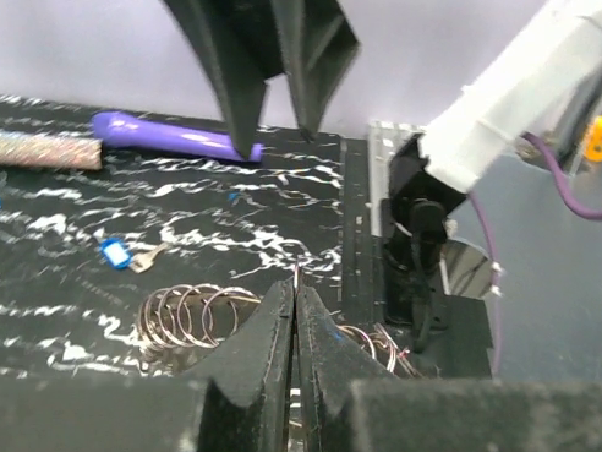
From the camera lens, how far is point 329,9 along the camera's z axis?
0.282 m

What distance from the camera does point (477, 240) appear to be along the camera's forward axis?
617 mm

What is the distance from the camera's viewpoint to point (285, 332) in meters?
0.108

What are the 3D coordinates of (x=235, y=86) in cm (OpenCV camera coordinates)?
(-4.0, -8.5, 29.6)

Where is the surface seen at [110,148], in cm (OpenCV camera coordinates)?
(-26.8, -10.9, 67.6)

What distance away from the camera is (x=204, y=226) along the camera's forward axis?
587mm

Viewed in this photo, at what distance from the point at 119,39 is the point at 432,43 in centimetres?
45.2

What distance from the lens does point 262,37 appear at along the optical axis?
311 millimetres

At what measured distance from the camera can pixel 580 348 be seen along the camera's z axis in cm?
51.1

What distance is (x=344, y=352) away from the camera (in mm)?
90

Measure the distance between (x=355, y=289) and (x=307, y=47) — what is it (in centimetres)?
32.7

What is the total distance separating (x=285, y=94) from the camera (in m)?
0.737

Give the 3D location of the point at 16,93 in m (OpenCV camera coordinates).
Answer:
(-0.464, -0.215, 0.778)

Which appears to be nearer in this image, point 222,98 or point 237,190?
point 222,98

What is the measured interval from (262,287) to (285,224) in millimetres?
103

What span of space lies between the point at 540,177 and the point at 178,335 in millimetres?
582

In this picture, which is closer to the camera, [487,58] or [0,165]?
[0,165]

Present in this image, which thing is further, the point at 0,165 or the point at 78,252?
the point at 0,165

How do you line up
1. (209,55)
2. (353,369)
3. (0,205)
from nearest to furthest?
(353,369) → (209,55) → (0,205)

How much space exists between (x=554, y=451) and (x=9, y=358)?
51.3 cm

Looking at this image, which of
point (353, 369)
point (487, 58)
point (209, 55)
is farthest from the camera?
point (487, 58)

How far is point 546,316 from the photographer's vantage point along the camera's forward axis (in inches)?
21.18

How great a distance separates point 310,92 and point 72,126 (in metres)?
0.564
